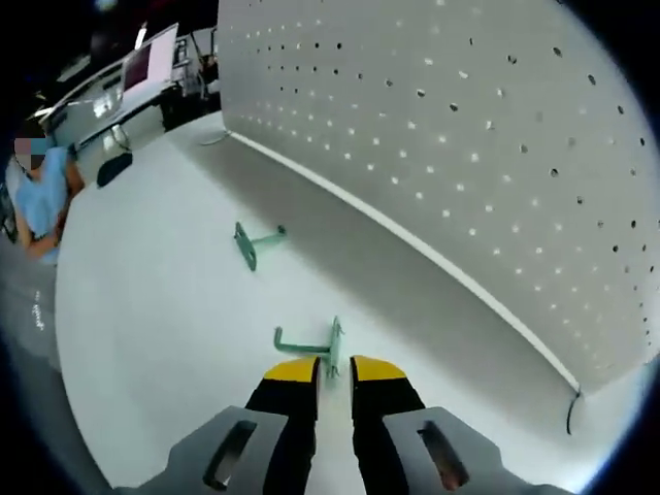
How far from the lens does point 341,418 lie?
0.10 meters

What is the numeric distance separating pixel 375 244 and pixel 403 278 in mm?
39

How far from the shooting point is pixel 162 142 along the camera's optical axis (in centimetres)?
32.1

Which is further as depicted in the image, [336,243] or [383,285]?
[336,243]

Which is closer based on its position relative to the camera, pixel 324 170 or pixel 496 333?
pixel 496 333

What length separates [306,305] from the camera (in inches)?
5.86

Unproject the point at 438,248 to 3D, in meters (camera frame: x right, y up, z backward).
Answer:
(0.092, 0.007, -0.177)

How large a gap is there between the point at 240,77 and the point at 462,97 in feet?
0.93

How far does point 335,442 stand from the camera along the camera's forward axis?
3.69 inches

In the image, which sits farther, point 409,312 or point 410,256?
point 410,256

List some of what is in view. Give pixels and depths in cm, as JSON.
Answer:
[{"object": "big white pegboard", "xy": [464, 155], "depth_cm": 11.6}, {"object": "white table", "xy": [155, 309], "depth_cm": 12.7}]

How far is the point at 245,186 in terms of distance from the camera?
0.23 meters

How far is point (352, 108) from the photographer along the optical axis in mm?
152

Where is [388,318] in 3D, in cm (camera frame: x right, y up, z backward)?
(3.9, -4.5, -14.9)

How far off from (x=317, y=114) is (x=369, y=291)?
0.556 ft

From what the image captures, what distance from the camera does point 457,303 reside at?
160 mm

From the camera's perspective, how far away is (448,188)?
0.460 ft

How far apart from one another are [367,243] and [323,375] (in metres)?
0.11
